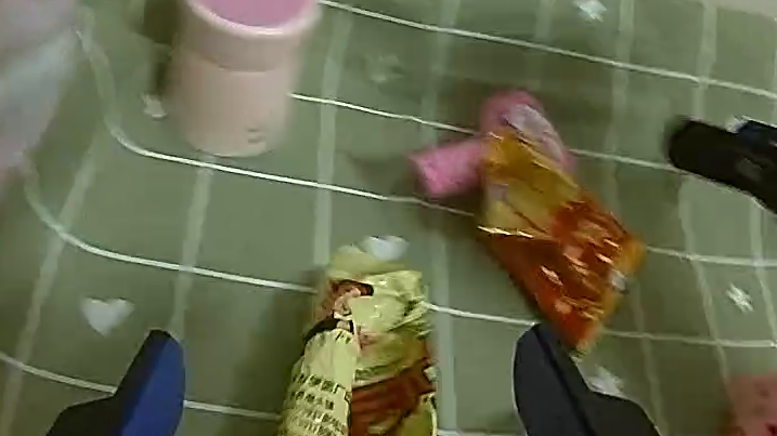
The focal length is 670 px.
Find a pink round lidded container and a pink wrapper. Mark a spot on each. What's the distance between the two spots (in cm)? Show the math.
Pink round lidded container: at (245, 55), depth ~ 22.9 cm
Pink wrapper: at (462, 153), depth ~ 27.6 cm
Offset in the image plane ~ 9.0 cm
Depth offset = 27.6 - 22.9 = 4.7 cm
Distance = sqrt(offset in the image plane**2 + depth offset**2) = sqrt(9.0**2 + 4.7**2) = 10.2 cm
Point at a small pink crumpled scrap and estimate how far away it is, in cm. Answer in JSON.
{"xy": [771, 428], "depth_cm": 21.6}
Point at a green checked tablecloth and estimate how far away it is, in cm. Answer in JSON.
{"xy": [733, 98], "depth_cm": 31.0}
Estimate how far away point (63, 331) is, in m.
0.199
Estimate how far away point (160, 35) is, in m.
0.271
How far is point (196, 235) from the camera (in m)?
0.238
